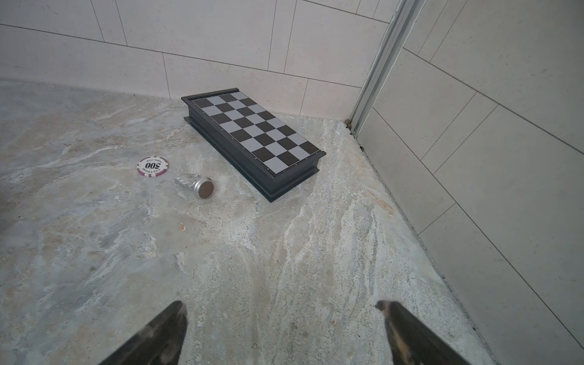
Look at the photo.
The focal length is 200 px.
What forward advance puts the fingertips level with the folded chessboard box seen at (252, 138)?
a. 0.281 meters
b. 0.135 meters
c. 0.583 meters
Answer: a
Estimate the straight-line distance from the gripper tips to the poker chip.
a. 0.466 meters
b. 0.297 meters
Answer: b
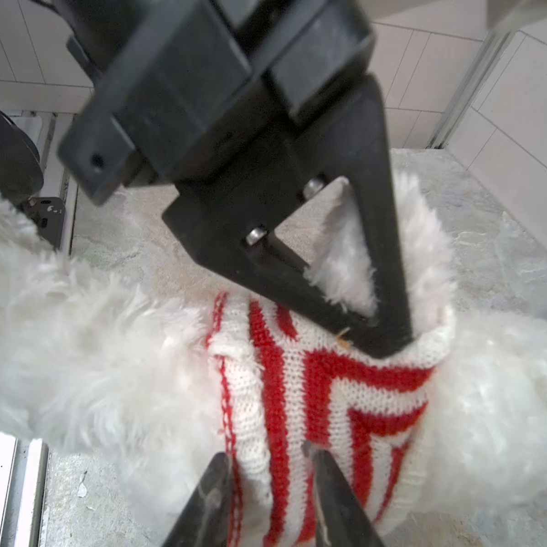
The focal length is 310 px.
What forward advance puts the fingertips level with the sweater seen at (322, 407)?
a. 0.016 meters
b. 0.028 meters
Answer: a
